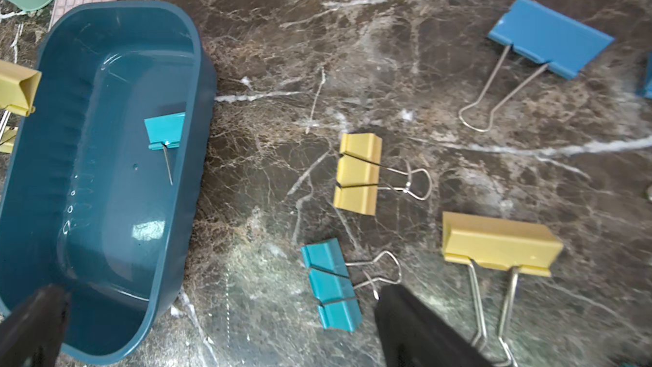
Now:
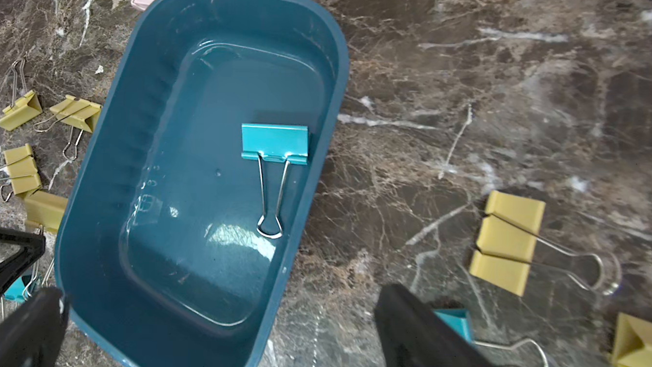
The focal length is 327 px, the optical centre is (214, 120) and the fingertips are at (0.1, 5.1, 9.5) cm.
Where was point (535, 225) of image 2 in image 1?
[370, 154]
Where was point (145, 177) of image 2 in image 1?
[75, 184]
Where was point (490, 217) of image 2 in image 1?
[343, 156]
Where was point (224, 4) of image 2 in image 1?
[113, 19]
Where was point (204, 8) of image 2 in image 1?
[101, 25]
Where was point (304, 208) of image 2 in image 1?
[184, 179]
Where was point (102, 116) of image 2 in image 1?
[19, 134]
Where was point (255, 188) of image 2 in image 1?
[164, 174]
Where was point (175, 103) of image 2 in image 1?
[93, 113]
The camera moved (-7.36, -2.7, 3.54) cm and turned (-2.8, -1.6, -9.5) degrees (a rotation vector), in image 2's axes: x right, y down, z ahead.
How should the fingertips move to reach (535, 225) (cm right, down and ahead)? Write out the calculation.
In image 1: (370, 154)
Lens distortion: small
With the camera's turn undone = (370, 154) rotated by (2.8, 1.6, 9.5) degrees = (374, 165)
Disparity in x = 374 - 535 = -161 px
Pixels from centre = 374 - 214 = 160 px
Depth = (focal length * move right - pixels from centre * move ahead) / disparity = (327 * (-7.36) - 160 * 3.54) / (-161) = (-2406.72 - 566.4) / (-161) = -2973.12 / (-161) = 18.5 cm
Right of the camera ~ 18.2 cm
Down from the camera ~ 5.6 cm
From the fingertips = (right, down, depth) - fingertips = (18.2, 5.6, 18.5) - (0.1, 5.1, 9.5) = (18.1, 0.5, 9.0) cm
Between the fingers? no
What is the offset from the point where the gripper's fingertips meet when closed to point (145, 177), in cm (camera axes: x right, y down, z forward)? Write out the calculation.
In image 1: (75, 184)
Lens distortion: small
With the camera's turn undone = (75, 184) rotated by (2.8, 1.6, 9.5) degrees = (79, 144)
Disparity in x = 79 - 145 = -66 px
Pixels from centre = 79 - 214 = -135 px
Depth = (focal length * move right - pixels from centre * move ahead) / disparity = (327 * (-7.36) - (-135) * 3.54) / (-66) = (-2406.72 - (-477.9)) / (-66) = -1928.82 / (-66) = 29.2 cm
Right of the camera ~ -6.2 cm
Down from the camera ~ 4.8 cm
From the fingertips = (right, down, depth) - fingertips = (-6.2, 4.8, 29.2) - (0.1, 5.1, 9.5) = (-6.3, -0.3, 19.7) cm
Between the fingers? no
